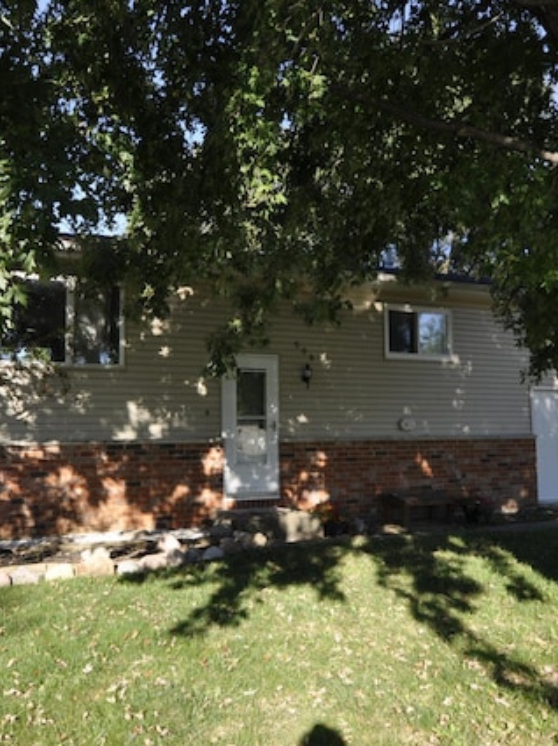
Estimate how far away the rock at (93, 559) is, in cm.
649.2
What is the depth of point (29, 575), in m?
6.246
